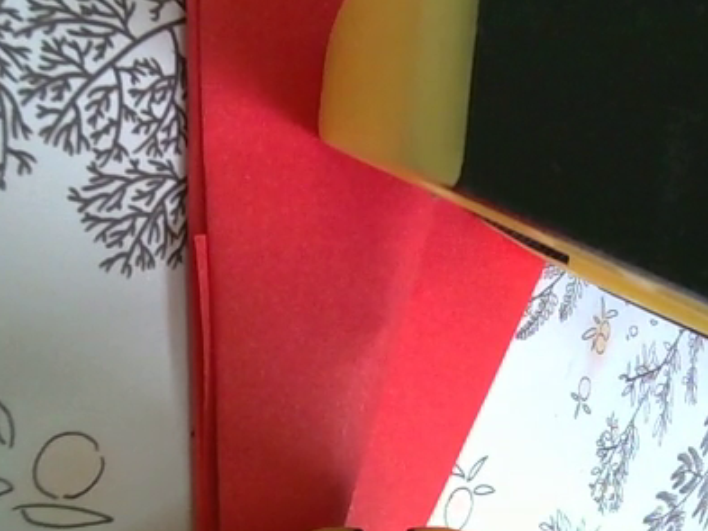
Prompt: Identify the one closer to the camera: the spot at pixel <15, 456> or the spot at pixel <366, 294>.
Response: spot at pixel <15, 456>

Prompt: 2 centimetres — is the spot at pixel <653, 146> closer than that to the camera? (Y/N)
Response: N.

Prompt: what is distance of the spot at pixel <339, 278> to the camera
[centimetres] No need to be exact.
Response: 10

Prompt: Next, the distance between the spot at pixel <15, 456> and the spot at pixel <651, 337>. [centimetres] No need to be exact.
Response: 17

